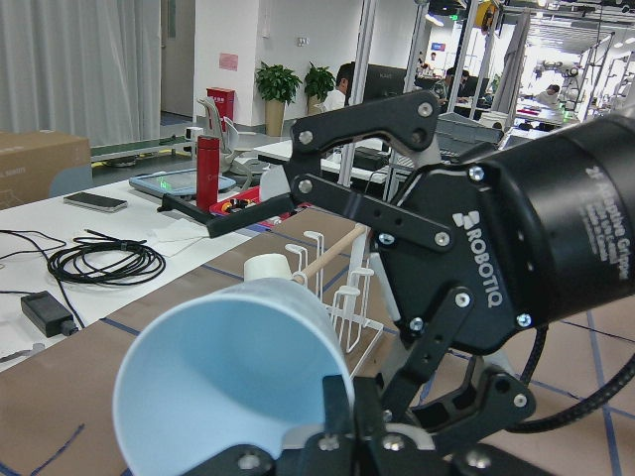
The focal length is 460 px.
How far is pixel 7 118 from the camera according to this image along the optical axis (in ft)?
10.880

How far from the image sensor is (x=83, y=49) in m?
3.694

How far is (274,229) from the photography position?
1130 millimetres

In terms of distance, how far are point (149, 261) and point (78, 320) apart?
276 mm

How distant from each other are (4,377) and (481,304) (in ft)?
1.991

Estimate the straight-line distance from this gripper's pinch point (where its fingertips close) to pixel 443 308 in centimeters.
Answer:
5.4

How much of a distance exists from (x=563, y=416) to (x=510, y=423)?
1.52 inches

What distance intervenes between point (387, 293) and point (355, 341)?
555 millimetres

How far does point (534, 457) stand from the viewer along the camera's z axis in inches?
22.06

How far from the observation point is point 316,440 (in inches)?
4.48

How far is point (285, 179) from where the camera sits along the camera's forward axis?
188 millimetres

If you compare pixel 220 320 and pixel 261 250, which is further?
pixel 261 250

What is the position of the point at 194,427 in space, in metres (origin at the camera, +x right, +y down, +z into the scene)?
(-0.048, 0.072, 0.176)

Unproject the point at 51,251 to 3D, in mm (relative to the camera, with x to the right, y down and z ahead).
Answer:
(-606, 26, 1036)

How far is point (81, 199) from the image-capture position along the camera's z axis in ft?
4.362

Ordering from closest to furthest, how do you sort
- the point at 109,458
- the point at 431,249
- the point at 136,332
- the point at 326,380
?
the point at 326,380 → the point at 431,249 → the point at 109,458 → the point at 136,332

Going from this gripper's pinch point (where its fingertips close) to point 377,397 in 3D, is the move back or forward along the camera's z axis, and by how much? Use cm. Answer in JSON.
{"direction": "back", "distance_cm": 1.8}

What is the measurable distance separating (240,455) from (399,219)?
0.109 m

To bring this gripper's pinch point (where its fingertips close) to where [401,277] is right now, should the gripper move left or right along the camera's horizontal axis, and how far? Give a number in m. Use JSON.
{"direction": "right", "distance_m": 0.021}

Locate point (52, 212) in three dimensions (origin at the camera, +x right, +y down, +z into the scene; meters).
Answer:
(-0.720, -0.073, 1.235)

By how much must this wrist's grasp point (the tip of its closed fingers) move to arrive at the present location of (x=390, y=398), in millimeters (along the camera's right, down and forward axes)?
(17, 9, 32)

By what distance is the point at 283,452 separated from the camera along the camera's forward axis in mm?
119

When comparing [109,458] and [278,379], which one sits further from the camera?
[109,458]

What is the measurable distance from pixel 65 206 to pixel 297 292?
1.303m

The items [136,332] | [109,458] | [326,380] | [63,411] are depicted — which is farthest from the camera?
[136,332]

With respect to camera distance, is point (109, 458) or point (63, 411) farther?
point (63, 411)

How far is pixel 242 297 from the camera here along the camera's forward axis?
0.511 ft
